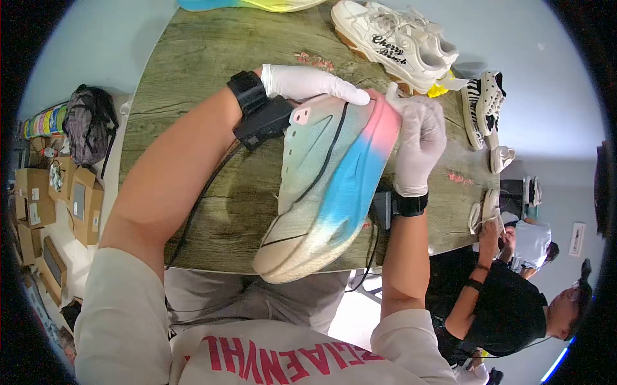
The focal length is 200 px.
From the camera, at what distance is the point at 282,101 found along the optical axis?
219 mm

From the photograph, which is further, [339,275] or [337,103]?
[339,275]

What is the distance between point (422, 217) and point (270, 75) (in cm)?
31.4

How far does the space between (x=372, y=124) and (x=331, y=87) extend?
0.221 ft

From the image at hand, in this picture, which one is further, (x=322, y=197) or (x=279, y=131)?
(x=279, y=131)

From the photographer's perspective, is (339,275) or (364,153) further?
(339,275)

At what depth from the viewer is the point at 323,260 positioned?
18.1 cm

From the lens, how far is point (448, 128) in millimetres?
407

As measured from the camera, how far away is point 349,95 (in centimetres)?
20.3

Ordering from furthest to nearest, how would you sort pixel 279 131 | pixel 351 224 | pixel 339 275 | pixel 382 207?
1. pixel 339 275
2. pixel 382 207
3. pixel 279 131
4. pixel 351 224

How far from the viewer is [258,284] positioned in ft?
1.27

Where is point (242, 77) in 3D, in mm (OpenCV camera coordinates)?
(-79, -135, 201)

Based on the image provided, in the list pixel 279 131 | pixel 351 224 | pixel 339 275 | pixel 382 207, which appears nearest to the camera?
pixel 351 224

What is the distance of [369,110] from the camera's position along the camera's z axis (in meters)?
0.23

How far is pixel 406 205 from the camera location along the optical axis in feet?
0.91

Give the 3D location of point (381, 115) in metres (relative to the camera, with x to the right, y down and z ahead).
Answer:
(0.092, -0.094, 0.226)

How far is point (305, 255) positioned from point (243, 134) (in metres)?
0.15

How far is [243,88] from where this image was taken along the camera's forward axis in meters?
0.20

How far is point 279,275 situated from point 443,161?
1.449 feet

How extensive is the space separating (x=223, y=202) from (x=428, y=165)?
293 millimetres

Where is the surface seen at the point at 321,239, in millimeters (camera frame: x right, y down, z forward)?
(13, 47, 185)

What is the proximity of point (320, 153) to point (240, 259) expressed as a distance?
7.46 inches

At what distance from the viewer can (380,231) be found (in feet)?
1.05
